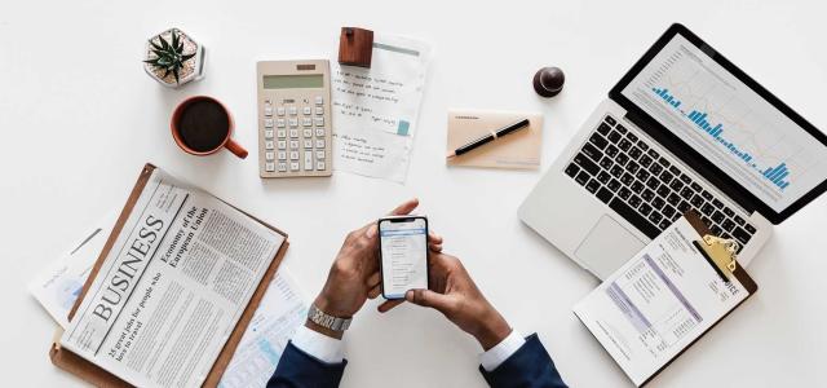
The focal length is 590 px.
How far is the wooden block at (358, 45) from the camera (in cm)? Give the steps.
Edges: (355, 27), (355, 66)
Real size across the view ~ 6.6 cm
Size in the image = 66 - 27 = 39 px
Depth = focal length * real size / size in the image = 590 * 6.6 / 39 = 99.8 cm
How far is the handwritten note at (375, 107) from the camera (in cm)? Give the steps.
Edges: (386, 35), (364, 176)
Real size across the view ~ 24.6 cm
Size in the image = sqrt((386 - 364)**2 + (176 - 35)**2) = 143 px
Depth = focal length * real size / size in the image = 590 * 24.6 / 143 = 101.5 cm
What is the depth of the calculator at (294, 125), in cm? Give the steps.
Edges: (293, 60), (296, 177)
Real size across the view ~ 20.0 cm
Size in the image = sqrt((296 - 293)**2 + (177 - 60)**2) = 117 px
Depth = focal length * real size / size in the image = 590 * 20.0 / 117 = 100.9 cm
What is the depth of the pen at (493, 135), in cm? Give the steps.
Edges: (447, 156), (530, 120)
Real size across the view ~ 15.4 cm
Size in the image = sqrt((530 - 447)**2 + (156 - 120)**2) = 90 px
Depth = focal length * real size / size in the image = 590 * 15.4 / 90 = 101.0 cm
